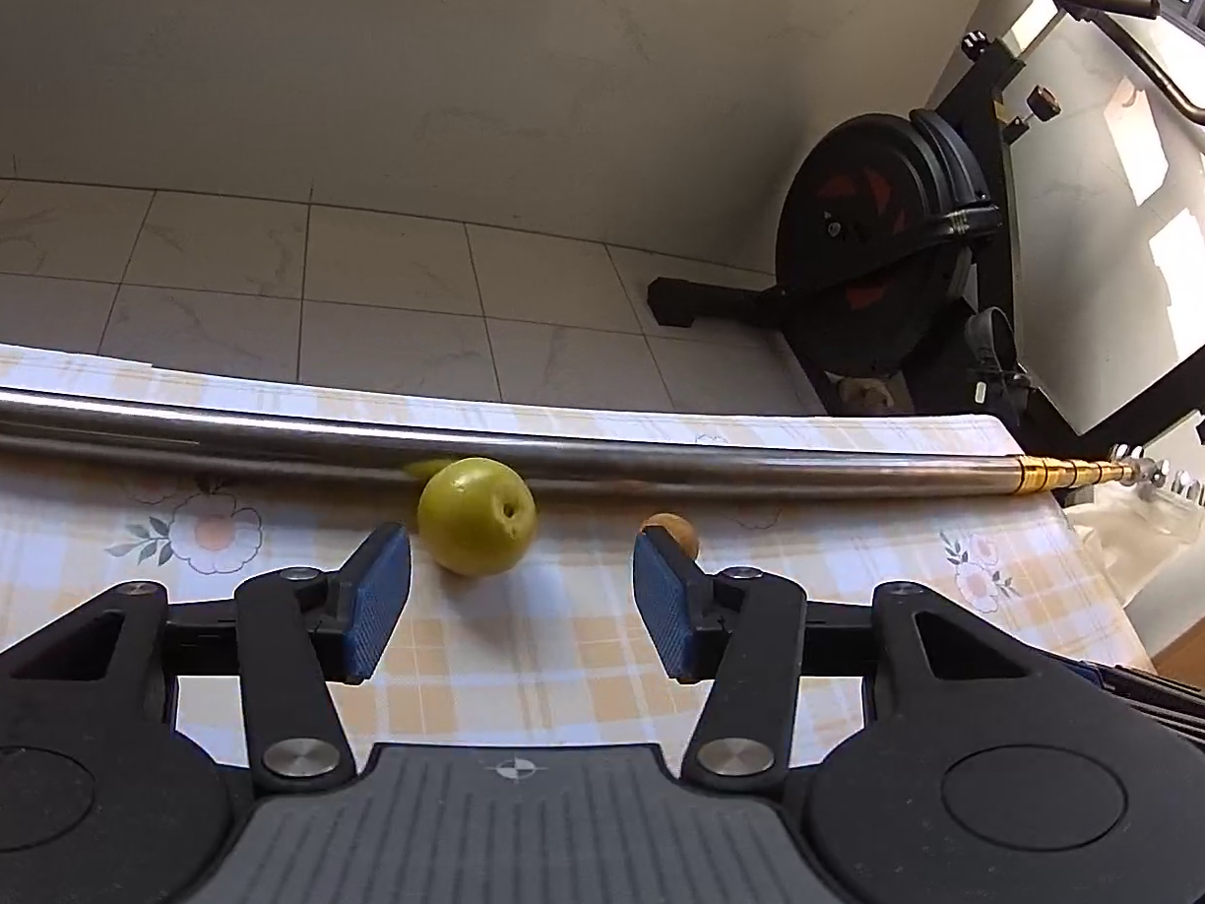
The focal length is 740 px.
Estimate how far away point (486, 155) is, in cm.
130.7
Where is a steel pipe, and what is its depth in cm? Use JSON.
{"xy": [113, 431], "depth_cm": 27.0}
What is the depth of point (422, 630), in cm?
27.4
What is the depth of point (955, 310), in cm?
101.0
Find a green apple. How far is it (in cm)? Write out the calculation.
Position in the image: (474, 511)
Edges: (417, 517), (536, 517)
Apparent size = 536 - 417 = 119 px
Real size ≈ 4.6 cm
Distance from the camera = focal length · real size / apparent size = 740 · 4.6 / 119 = 28.6 cm
